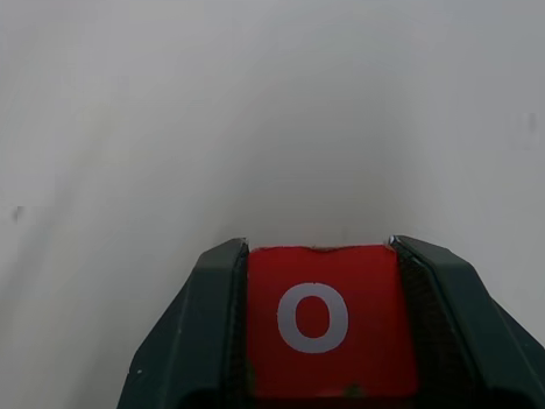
Of pixel (254,269) and pixel (256,162), the camera is farther from pixel (256,162).
The range from the camera to pixel (253,408) is 3 in.
The direct distance between pixel (256,162) and pixel (43,228) works out to 2 in.
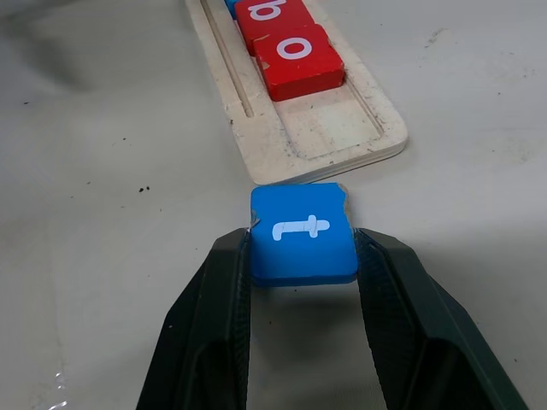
Of pixel (370,191) and pixel (44,87), the camera is farther from pixel (44,87).
The range from the camera to pixel (461,267) is 4 in.
The direct distance between pixel (345,227) and pixel (83,255) works out to 3 in.
